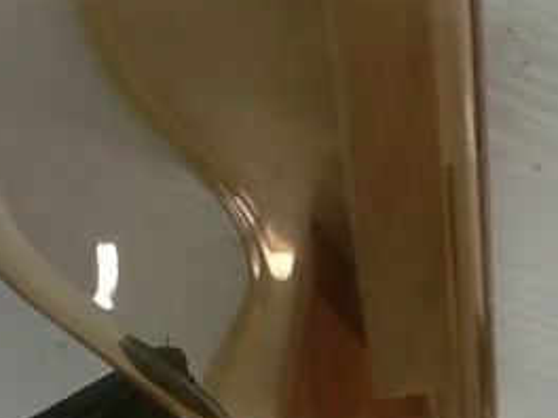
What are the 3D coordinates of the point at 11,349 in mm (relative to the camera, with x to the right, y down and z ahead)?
(-63, 34, 211)

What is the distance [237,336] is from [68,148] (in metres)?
0.057

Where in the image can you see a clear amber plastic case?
(364, 58)

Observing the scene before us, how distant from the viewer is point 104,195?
190 millimetres

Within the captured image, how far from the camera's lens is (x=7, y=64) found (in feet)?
0.585

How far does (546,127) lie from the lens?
6.96 inches

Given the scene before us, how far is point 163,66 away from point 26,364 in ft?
0.282

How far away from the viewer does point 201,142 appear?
18.2cm

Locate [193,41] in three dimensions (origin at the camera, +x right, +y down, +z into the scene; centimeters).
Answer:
(-1.6, -3.3, 17.0)

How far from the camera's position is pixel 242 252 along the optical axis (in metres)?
0.194

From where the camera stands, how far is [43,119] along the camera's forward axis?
0.183 meters

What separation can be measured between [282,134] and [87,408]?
0.253ft

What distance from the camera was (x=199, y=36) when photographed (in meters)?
0.169

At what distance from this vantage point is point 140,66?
0.175 metres

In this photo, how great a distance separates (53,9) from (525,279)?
118 mm

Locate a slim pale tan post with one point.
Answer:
(406, 184)
